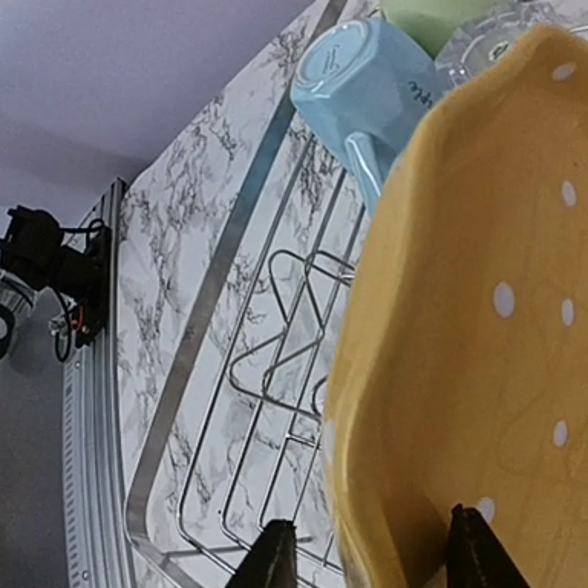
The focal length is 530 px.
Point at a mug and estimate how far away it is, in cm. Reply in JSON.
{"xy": [366, 84], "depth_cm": 23.7}
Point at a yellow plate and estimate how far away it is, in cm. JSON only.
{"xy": [516, 377], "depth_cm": 10.9}
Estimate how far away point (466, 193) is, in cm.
9.9
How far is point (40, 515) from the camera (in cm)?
52.9
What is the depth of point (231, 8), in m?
0.668
